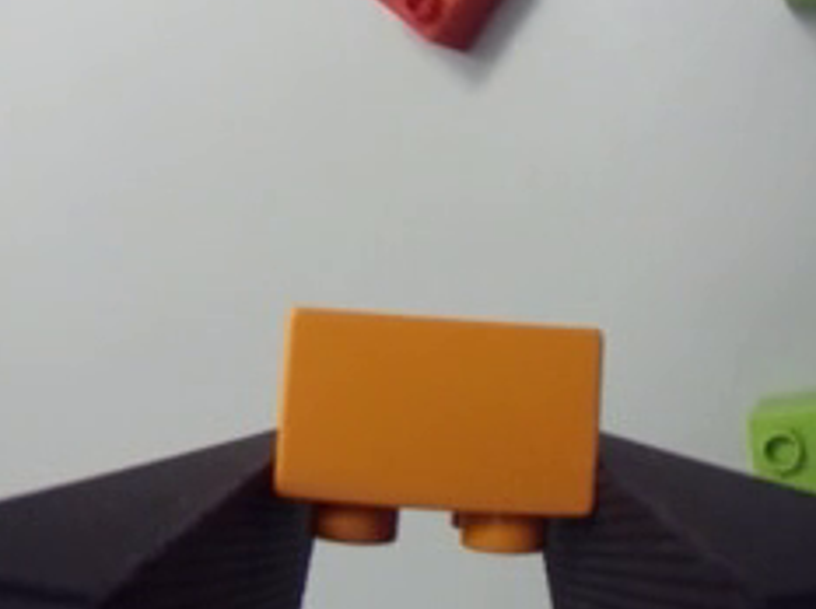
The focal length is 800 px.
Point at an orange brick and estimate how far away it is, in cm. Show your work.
Pixel: (439, 404)
Edge pixels: (279, 422), (597, 443)
Apparent span = sqrt((597 - 279)^2 + (443 - 422)^2) = 319 px
Real span ≈ 3.2 cm
Depth = focal length * real span / apparent span = 800 * 3.2 / 319 = 8.0 cm
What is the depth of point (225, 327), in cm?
27.6
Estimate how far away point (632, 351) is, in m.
0.194
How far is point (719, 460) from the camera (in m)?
0.182
